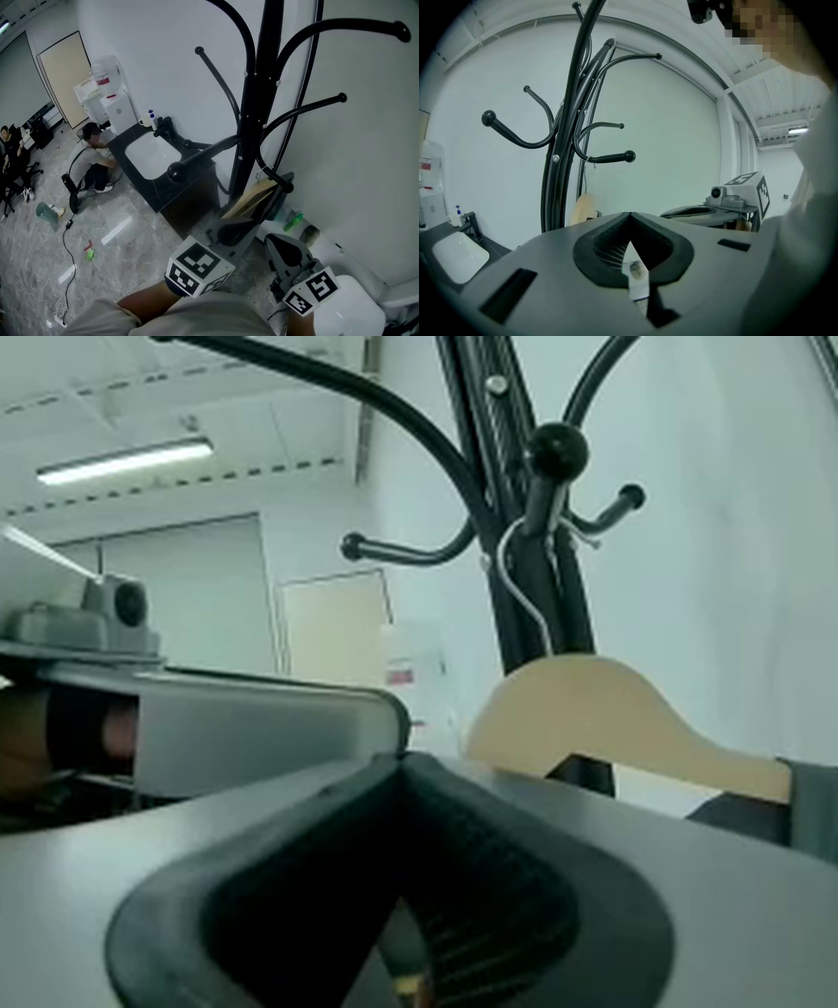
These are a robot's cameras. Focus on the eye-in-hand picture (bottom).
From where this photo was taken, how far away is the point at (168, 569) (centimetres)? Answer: 408.9
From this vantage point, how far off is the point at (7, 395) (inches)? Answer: 71.7
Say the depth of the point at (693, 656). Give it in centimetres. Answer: 55.9
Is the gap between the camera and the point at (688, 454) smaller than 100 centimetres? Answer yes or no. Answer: Yes
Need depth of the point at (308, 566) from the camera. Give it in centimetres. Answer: 404.8
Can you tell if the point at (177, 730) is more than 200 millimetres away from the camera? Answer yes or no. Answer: No
